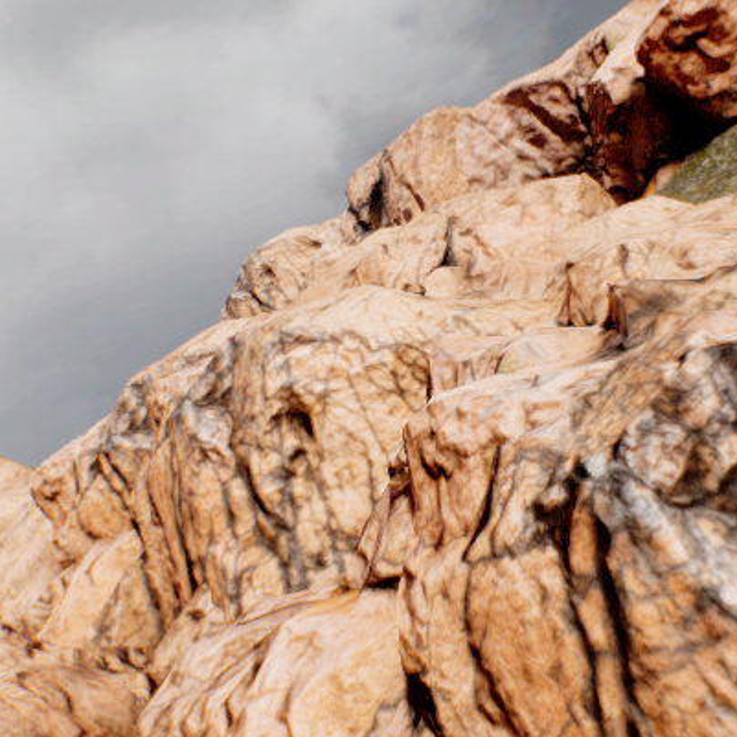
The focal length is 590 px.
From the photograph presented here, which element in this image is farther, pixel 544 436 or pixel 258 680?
pixel 258 680

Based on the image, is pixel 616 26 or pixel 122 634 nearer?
pixel 122 634

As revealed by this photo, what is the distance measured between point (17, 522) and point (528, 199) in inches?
1856

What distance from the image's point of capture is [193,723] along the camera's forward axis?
1819 cm

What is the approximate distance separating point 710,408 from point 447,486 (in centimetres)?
646

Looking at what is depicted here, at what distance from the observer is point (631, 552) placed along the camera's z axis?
8.49 m

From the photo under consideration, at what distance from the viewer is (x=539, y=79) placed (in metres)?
65.5

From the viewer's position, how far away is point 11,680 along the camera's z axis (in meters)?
19.8

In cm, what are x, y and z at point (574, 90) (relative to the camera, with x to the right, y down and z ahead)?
(2398, -3234, 6203)

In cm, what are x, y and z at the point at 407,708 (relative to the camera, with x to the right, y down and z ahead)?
(100, 722, 1389)

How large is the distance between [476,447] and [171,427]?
24.4m

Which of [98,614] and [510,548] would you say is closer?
[510,548]

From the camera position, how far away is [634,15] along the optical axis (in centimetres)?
5588

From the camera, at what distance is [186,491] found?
32.2 m

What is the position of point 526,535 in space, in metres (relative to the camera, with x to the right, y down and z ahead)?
(2.89, 2.91, 10.66)

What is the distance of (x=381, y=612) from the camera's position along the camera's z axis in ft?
56.0

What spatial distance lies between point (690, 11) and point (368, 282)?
107 ft

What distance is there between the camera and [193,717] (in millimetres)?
18205

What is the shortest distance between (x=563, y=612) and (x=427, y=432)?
579cm

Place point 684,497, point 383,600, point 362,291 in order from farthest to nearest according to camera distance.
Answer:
point 362,291
point 383,600
point 684,497

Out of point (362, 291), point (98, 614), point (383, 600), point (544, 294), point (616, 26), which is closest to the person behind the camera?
point (383, 600)

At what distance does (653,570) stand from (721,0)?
46.9 m

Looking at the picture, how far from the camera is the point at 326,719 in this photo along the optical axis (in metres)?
15.7
